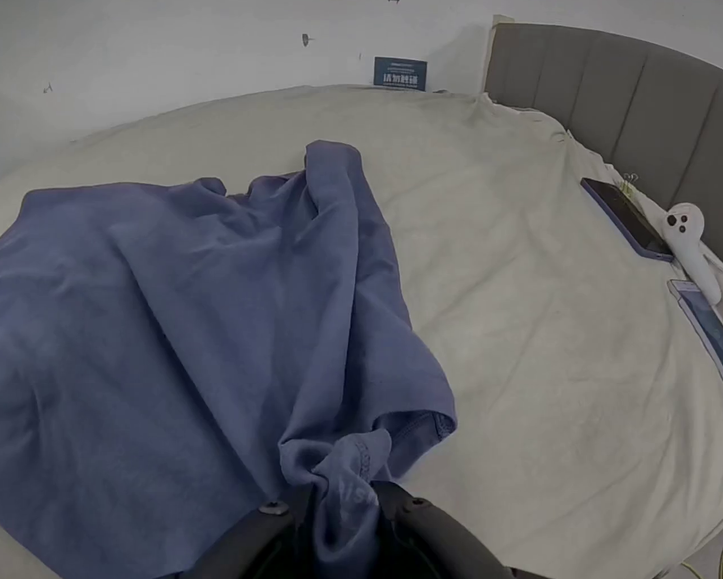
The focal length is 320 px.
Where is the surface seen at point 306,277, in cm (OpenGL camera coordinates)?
(-3.4, 0.8, -19.6)

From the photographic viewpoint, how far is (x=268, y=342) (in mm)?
171

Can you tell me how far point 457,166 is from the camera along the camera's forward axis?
37.2cm

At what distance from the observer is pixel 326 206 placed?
231mm

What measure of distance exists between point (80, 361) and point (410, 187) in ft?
1.048

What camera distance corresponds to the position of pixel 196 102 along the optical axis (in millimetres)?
898

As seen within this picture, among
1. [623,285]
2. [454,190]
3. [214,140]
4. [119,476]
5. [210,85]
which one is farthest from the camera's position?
[210,85]

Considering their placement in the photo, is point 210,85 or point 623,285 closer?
point 623,285

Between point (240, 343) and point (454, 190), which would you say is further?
point (454, 190)

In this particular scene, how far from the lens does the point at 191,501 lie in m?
0.111

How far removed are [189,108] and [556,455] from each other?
3.429 ft

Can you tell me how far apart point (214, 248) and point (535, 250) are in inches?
10.34

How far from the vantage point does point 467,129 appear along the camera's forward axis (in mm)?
511

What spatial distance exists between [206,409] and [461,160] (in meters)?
0.394

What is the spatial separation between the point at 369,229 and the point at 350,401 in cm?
12.6

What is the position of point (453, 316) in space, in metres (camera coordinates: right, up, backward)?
(0.059, -0.016, -0.201)

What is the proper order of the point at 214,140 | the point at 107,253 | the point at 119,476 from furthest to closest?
the point at 214,140, the point at 107,253, the point at 119,476

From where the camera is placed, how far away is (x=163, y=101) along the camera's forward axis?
86.5cm

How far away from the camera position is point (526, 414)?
0.154 metres

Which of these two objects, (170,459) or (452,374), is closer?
(170,459)

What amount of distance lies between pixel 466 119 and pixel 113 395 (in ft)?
2.247

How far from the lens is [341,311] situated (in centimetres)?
16.8

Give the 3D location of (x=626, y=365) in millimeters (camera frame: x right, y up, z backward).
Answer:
(195, -45, -179)
